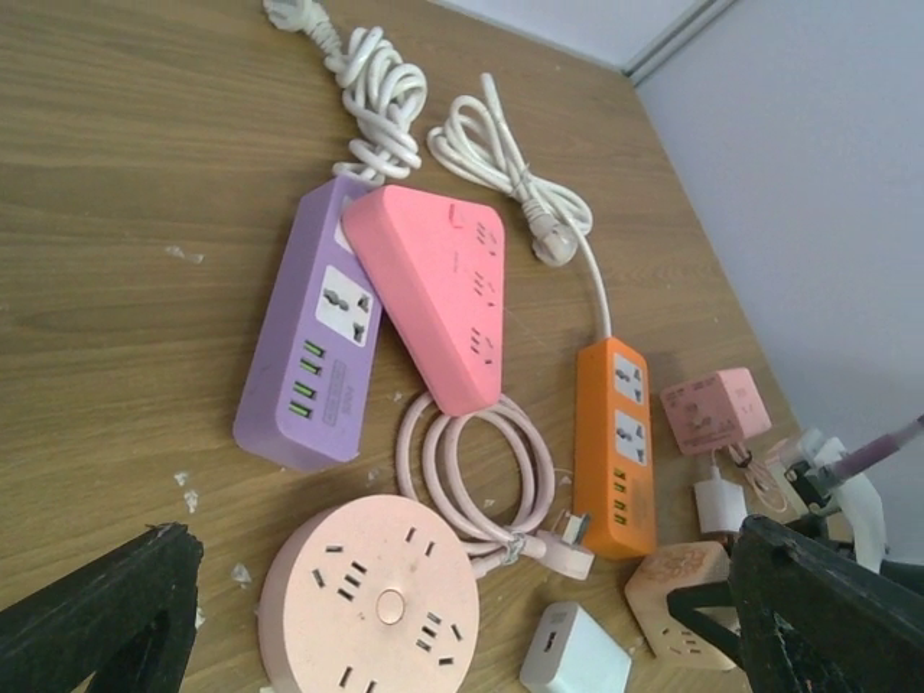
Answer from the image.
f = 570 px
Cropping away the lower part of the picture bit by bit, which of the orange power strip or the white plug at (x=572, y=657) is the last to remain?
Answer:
the orange power strip
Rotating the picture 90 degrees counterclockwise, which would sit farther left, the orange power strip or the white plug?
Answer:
the orange power strip
